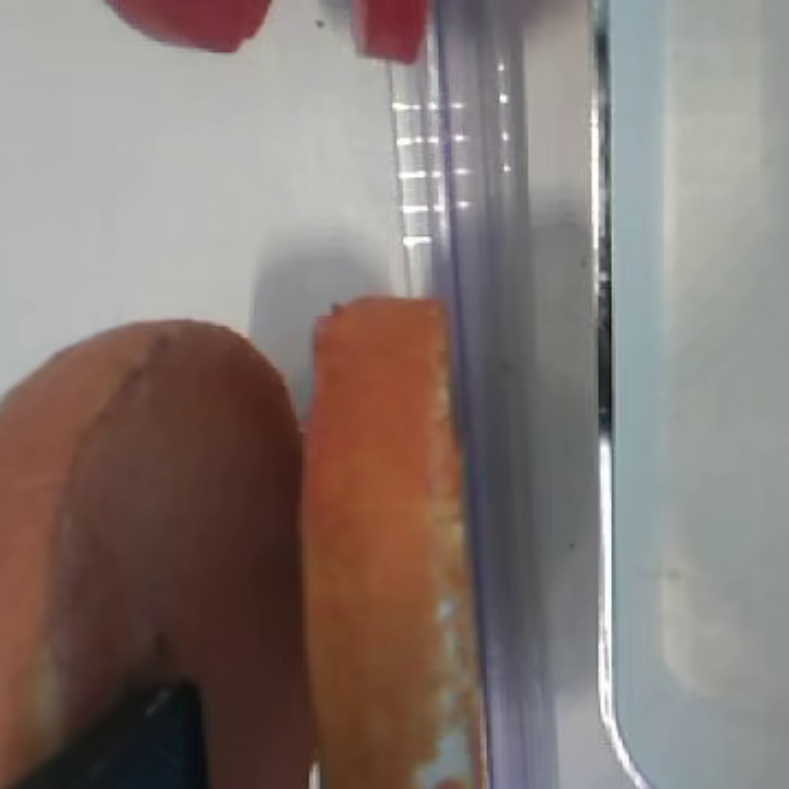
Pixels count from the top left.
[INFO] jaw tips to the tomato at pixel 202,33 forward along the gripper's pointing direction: 3.5cm.
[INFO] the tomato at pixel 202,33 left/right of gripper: Left.
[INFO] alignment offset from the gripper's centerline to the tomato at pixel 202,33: 3.5cm to the left, 7.2cm up.
